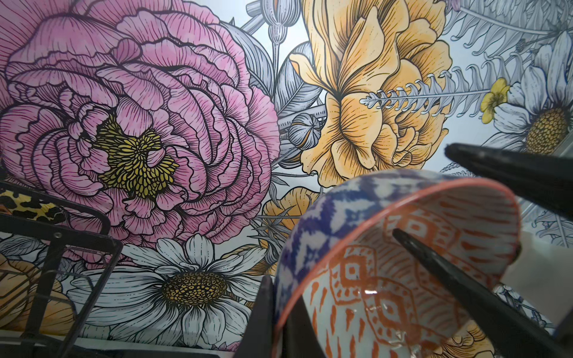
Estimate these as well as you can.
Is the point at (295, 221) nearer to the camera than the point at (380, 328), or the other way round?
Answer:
point at (380, 328)
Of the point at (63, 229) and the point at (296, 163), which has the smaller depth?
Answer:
point at (63, 229)
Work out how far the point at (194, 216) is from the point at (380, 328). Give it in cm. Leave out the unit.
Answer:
26.5
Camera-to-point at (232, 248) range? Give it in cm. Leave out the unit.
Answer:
34.1
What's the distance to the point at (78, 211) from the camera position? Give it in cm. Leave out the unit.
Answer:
26.5
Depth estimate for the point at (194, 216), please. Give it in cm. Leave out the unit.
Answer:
30.5
